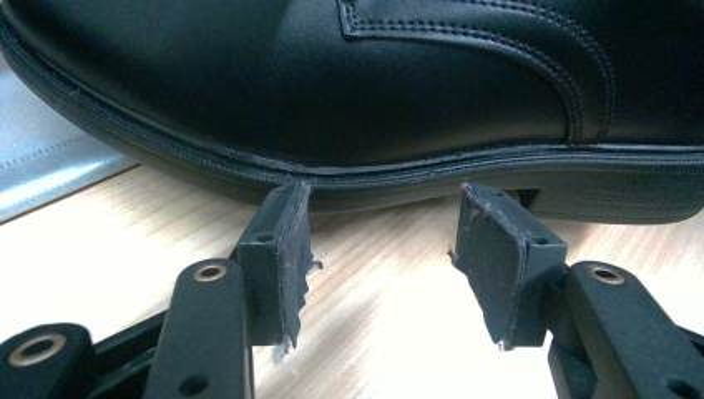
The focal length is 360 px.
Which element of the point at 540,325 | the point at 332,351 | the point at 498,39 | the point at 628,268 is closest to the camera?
the point at 540,325

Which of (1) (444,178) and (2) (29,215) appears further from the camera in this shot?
(2) (29,215)

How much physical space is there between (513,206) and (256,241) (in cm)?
6.0

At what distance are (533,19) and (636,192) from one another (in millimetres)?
76

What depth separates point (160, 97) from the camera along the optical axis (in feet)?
0.386

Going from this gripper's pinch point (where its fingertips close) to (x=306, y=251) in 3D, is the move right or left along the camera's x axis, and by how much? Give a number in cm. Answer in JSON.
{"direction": "left", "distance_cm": 2.1}

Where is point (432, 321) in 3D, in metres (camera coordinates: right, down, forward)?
(0.033, 0.050, 0.149)

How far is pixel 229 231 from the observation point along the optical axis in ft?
0.504

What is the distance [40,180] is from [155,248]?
2.23 inches

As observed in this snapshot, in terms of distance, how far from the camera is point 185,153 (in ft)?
0.399

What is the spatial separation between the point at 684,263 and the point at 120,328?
26.9cm

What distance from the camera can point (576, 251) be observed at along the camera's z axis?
18.3cm

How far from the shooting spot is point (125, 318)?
0.128 meters

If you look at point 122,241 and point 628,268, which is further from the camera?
point 628,268

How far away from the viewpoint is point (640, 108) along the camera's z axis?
113 mm

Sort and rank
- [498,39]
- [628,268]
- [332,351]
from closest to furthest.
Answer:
[498,39] < [332,351] < [628,268]

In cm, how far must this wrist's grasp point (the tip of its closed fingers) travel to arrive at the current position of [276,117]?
4.8

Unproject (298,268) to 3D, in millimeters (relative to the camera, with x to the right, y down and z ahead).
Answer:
(-13, 16, 85)

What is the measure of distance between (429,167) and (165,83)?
8.9cm

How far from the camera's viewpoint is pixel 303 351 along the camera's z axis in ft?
0.435

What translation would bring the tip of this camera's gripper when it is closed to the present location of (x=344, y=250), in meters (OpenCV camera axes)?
(-0.013, 0.015, 0.046)

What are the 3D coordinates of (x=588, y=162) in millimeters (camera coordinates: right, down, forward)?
(80, -13, 121)

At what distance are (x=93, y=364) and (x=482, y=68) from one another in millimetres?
114

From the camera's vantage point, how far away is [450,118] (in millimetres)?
114

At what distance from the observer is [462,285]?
16.1cm

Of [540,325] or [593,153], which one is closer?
[540,325]

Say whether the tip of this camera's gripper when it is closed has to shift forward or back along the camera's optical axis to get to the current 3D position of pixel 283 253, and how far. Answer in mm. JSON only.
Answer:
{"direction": "back", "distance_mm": 42}
